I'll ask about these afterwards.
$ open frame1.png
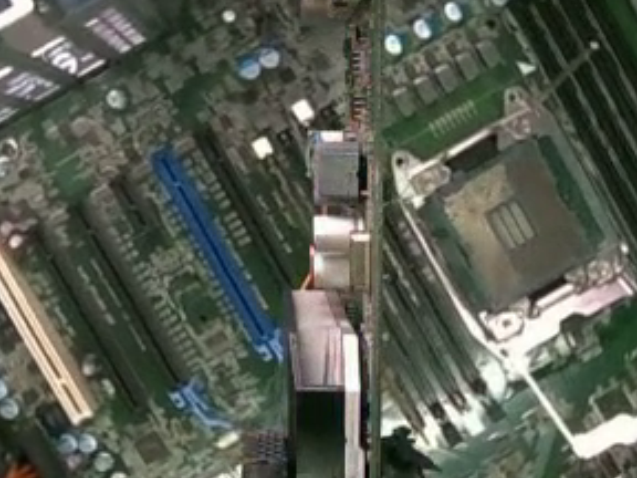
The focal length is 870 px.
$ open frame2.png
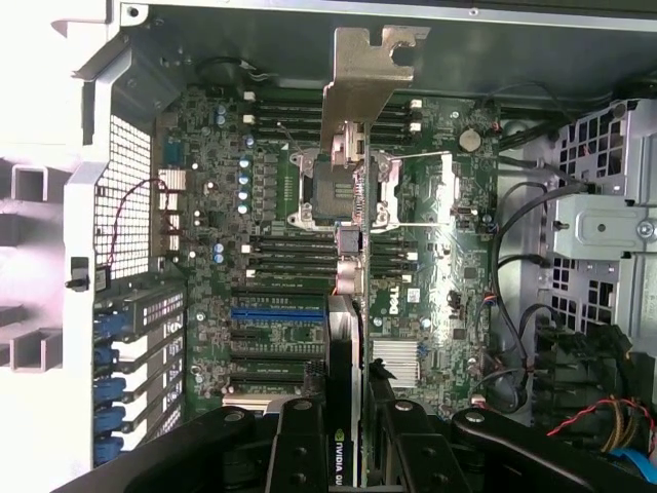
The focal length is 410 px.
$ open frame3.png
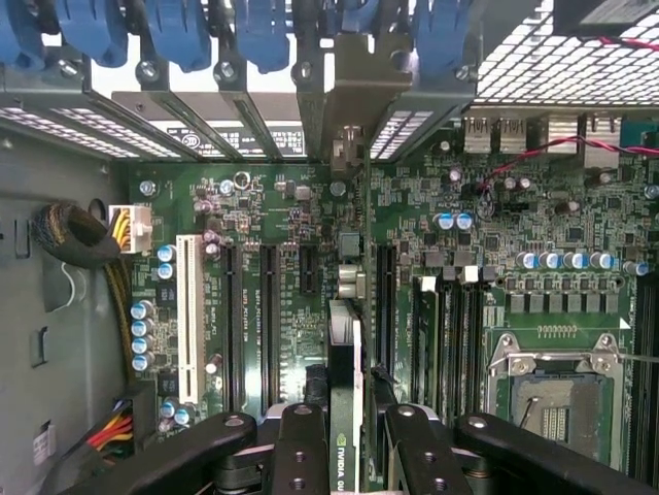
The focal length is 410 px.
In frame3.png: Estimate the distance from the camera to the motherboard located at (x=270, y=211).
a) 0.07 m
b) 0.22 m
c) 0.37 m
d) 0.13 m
b

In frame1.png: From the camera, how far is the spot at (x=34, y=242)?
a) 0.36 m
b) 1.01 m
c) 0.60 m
a

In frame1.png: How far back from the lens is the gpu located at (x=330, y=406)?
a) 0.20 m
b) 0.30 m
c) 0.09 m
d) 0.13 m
d

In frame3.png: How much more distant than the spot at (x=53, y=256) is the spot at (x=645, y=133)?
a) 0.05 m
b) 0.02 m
a

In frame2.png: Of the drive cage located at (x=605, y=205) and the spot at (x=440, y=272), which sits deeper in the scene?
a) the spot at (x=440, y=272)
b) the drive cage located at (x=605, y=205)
a

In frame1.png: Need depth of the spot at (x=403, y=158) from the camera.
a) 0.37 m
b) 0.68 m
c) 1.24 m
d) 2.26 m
a

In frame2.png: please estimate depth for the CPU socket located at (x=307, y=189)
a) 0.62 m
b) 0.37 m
b

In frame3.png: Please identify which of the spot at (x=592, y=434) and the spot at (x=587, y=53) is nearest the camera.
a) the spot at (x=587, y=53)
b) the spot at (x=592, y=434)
a

